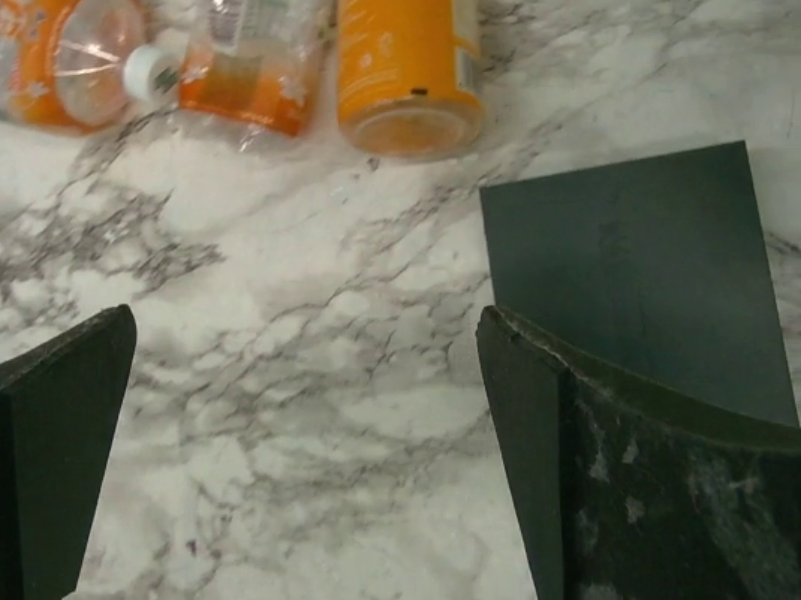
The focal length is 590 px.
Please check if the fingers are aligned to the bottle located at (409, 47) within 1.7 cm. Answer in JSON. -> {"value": false}
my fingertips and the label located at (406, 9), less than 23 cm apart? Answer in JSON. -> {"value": true}
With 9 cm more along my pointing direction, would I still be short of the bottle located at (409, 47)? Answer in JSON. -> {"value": true}
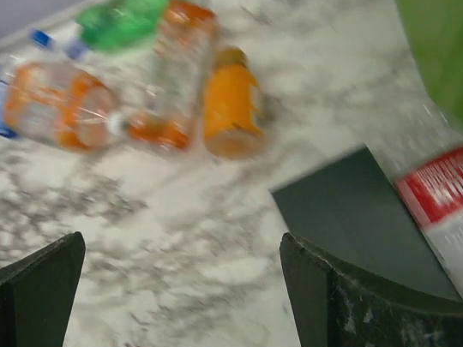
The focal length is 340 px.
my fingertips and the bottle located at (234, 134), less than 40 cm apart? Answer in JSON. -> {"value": true}
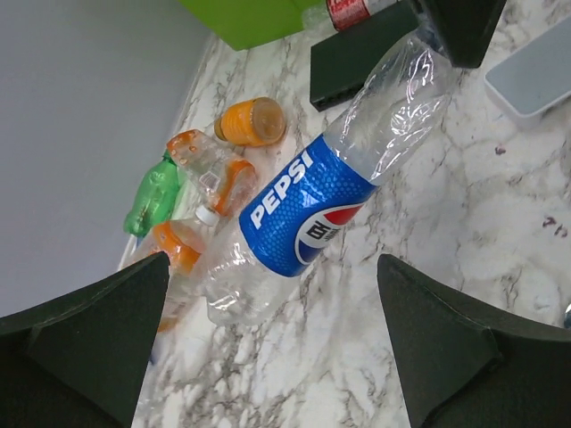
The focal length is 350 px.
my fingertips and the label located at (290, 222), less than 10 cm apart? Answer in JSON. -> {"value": true}
